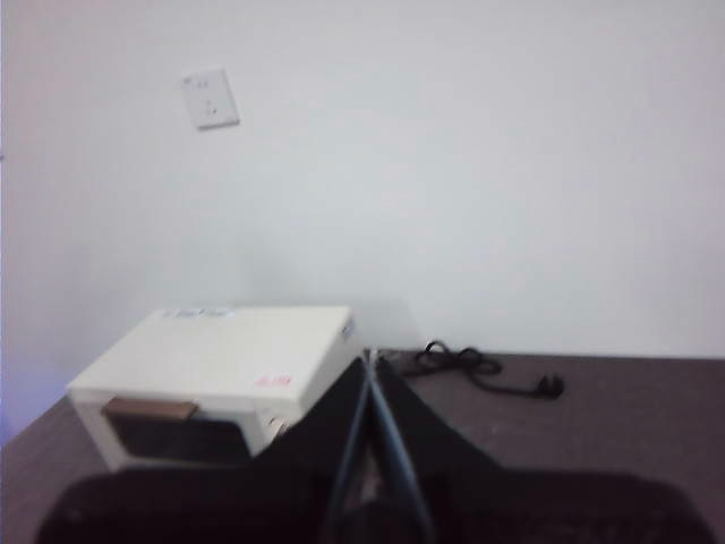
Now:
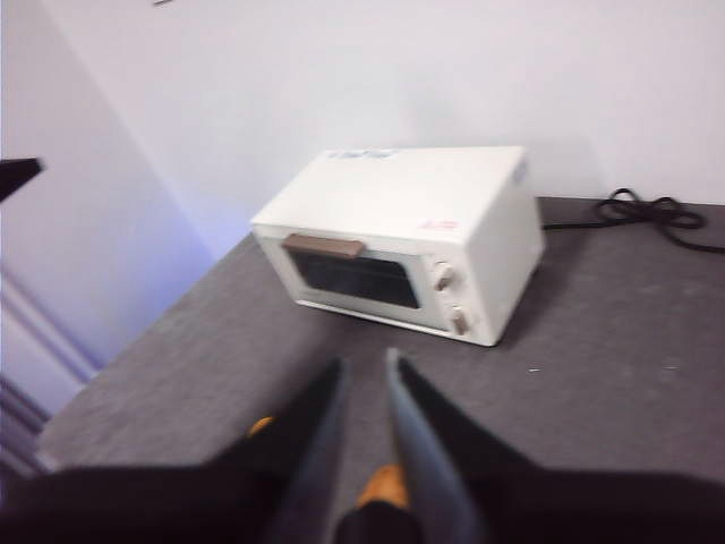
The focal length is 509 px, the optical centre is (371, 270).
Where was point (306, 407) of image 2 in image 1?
on the gripper
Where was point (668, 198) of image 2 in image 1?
[471, 349]
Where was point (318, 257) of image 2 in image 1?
[144, 422]
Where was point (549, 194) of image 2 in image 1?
[375, 347]
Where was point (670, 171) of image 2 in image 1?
[468, 326]
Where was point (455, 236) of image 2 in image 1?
[289, 391]
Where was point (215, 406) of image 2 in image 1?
out of view
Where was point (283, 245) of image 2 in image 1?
[104, 411]
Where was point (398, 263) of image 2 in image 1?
[232, 423]
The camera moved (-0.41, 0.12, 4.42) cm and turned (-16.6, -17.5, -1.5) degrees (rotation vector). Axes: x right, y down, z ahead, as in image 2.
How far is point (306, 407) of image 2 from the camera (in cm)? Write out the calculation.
Match in image 1: it moves with the camera, so can't triangulate
Estimated depth ≈ 9.9 cm
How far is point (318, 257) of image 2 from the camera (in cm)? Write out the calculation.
Match in image 1: (144, 422)
Lens distortion: small
With the camera's turn undone = (144, 422) rotated by (16.6, 17.5, 1.5) degrees = (317, 260)
Disparity in y = 260 - 257 = 3 px, too small to triangulate
Estimated depth ≈ 73.6 cm
